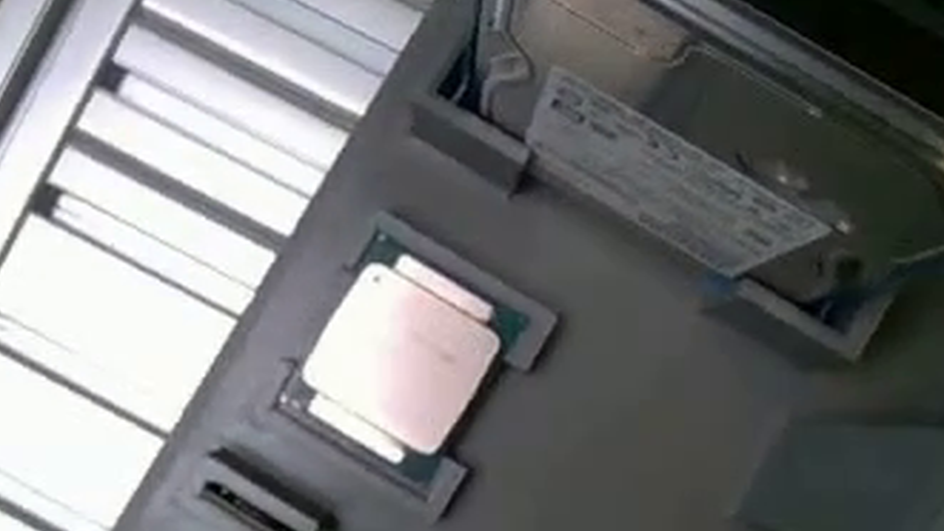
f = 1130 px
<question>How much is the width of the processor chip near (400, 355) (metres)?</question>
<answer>About 0.043m.</answer>
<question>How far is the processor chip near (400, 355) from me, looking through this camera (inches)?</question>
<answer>About 11.6in.</answer>
